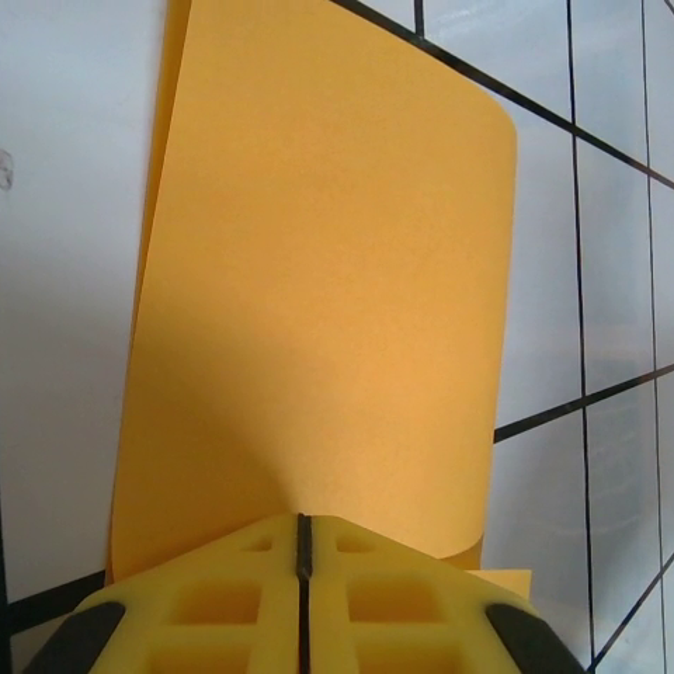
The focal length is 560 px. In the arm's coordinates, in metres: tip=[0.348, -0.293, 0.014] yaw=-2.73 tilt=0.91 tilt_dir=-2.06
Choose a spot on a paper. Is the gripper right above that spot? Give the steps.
Paper: pixel (316, 357)
Spot straight below the gripper: (277, 534)
Error right in the image ~ 0.009 m
Error up in the image ~ 0.032 m
Image right, in the arm's axes = (cos(yaw), sin(yaw)) = (cos(-2.73), sin(-2.73)) = (-0.916, -0.400)
Image up, in the arm's axes = (-sin(yaw), cos(yaw)) = (0.400, -0.916)
Move = error right * image right + error up * image up = 0.009 * (-0.916, -0.400) + 0.032 * (0.400, -0.916) = (0.005, -0.033) m
Target = tip + move = (0.348, -0.293) + (0.005, -0.033) = (0.353, -0.326) m
Length of the move = sqrt(0.005**2 + (-0.033)**2) = 0.033 m
Lined up (within 0.02 m)? 0.033 >= 0.02, so no
